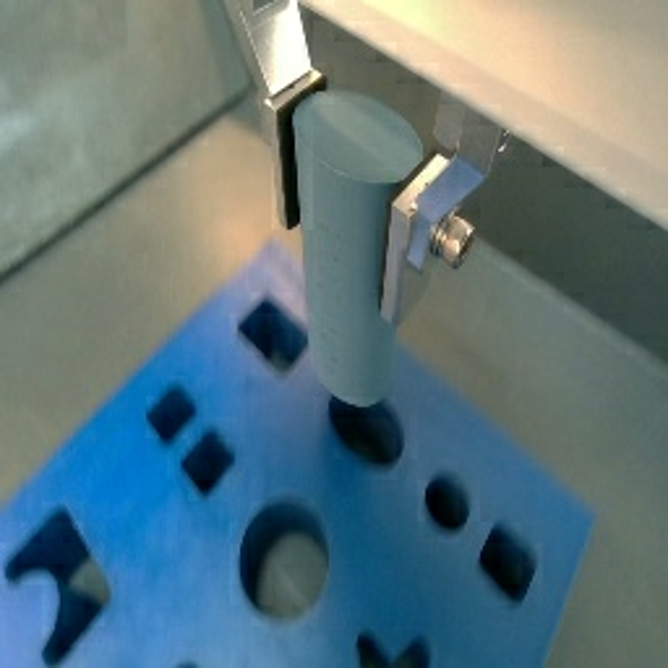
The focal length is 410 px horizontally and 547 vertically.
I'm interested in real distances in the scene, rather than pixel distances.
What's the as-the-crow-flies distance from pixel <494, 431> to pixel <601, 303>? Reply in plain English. approx 156 mm
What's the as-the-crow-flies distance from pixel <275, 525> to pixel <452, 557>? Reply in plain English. approx 96 mm
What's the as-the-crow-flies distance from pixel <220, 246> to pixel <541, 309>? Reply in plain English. approx 270 mm
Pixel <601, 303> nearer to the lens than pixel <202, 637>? Nope
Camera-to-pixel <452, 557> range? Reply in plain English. About 194 mm.
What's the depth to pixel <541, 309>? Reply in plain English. Close to 323 mm.
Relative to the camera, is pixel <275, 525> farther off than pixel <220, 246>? Nope
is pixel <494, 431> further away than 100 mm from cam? Yep
